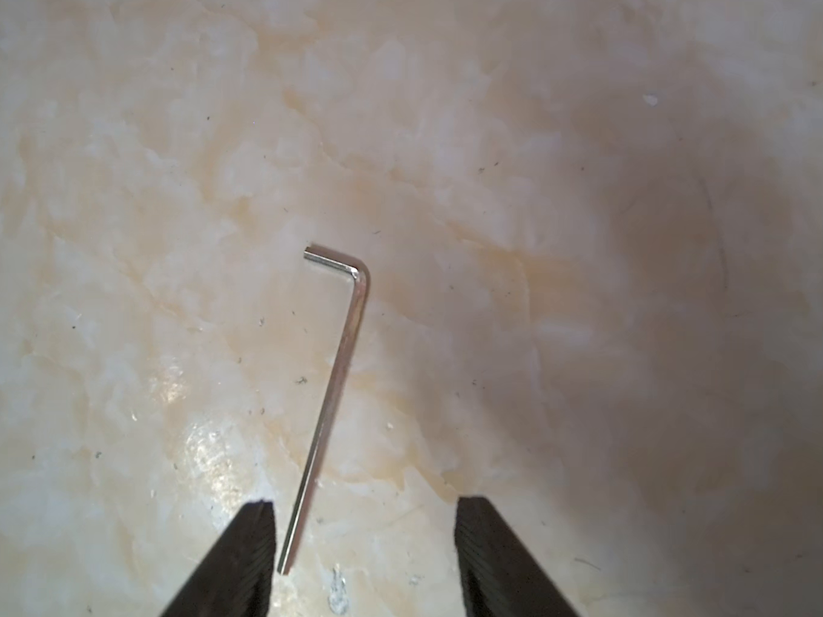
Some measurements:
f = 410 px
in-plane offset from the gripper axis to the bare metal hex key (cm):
left by 1.7, up by 2.2
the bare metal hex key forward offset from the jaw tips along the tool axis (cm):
11.7
